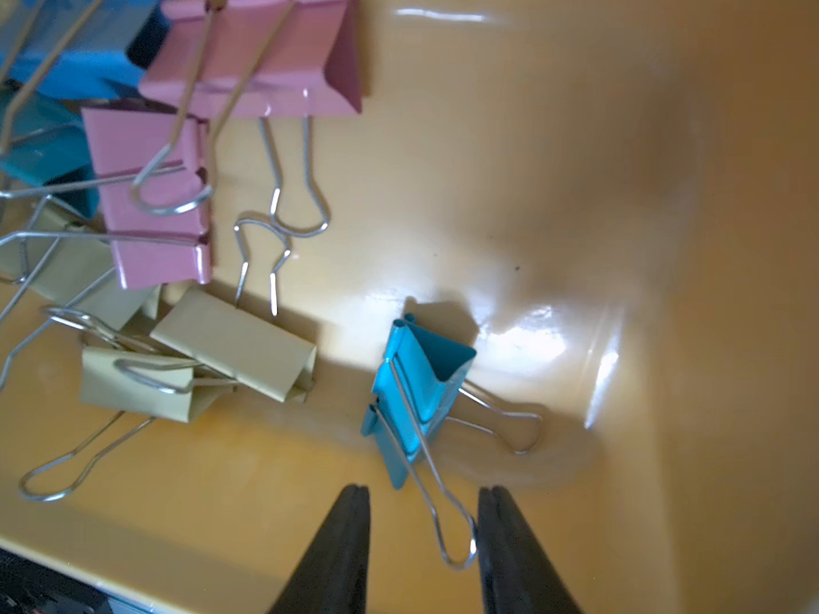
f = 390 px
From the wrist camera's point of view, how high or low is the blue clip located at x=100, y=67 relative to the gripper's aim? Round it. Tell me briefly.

Moving 9 cm up aligns it.

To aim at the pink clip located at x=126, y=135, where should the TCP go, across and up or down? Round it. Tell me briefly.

Go 8 cm to the left and 8 cm up.

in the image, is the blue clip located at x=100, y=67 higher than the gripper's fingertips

Yes.

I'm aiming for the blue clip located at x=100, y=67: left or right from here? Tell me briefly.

It's left for the blue clip located at x=100, y=67.

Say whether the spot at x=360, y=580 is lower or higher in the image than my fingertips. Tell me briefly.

The spot at x=360, y=580 is lower in the image.

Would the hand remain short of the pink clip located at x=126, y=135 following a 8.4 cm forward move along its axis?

No.

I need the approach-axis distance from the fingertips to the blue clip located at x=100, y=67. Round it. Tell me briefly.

Close to 5 cm.

